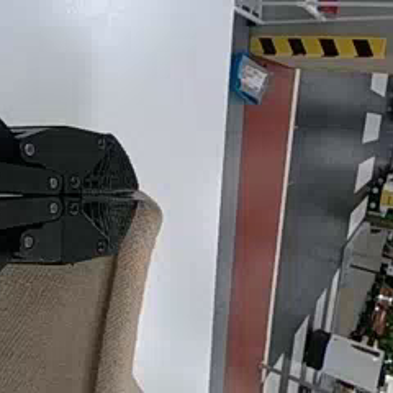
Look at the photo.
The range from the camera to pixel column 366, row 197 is seven hundred thirty-eight centimetres.
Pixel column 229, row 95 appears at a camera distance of two hundred eight centimetres.
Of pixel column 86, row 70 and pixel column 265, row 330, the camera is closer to pixel column 86, row 70.
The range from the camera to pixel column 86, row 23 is thirty-four centimetres.
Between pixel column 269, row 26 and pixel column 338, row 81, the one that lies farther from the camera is pixel column 338, row 81.
